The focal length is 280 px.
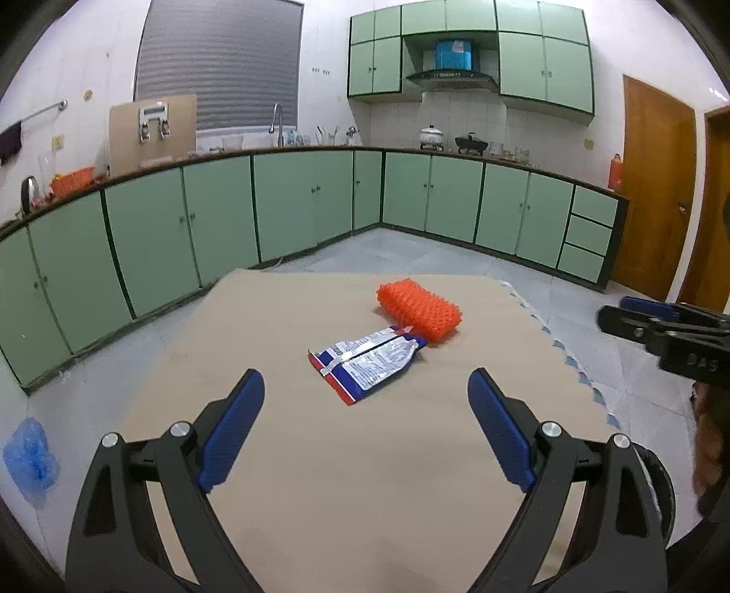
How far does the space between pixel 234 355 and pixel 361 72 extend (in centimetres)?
298.2

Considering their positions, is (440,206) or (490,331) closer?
(490,331)

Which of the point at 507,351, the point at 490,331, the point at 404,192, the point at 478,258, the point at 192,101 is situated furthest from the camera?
the point at 404,192

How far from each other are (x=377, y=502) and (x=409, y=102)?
320.0 centimetres

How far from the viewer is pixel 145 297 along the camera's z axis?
110.8cm

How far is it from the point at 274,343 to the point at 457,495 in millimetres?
272

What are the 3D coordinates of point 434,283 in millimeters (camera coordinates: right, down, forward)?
(121, -29, 498)

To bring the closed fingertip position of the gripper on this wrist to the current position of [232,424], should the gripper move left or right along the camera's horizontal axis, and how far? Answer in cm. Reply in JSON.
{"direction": "left", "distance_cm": 4.4}

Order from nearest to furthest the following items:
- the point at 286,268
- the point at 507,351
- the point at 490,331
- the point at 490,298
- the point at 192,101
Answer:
the point at 507,351, the point at 490,331, the point at 490,298, the point at 192,101, the point at 286,268

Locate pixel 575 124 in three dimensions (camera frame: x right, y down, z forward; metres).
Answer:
(1.833, -1.542, 1.590)

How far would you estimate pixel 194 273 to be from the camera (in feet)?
4.346

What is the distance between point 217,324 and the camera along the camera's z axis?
1.213 ft

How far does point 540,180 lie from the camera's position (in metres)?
1.647

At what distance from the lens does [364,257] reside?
200.1 cm

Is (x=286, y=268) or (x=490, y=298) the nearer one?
(x=490, y=298)

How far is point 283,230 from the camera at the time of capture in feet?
5.721

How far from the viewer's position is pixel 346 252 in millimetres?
2075

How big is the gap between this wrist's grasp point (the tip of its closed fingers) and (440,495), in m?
0.142

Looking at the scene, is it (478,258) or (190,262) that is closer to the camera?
(190,262)

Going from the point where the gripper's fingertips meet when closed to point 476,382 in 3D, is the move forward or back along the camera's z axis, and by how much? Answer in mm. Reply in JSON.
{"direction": "back", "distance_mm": 29}

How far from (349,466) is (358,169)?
226.9cm

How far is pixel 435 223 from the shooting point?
2328mm

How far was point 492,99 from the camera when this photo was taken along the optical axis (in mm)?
1948

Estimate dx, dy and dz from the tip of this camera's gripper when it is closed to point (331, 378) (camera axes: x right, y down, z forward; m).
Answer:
(-0.038, 0.051, 0.163)

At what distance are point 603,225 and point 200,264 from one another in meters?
2.675

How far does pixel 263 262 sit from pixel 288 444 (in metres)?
1.649

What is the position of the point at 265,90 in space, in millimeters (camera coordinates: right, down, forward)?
(-813, -1664, 1667)
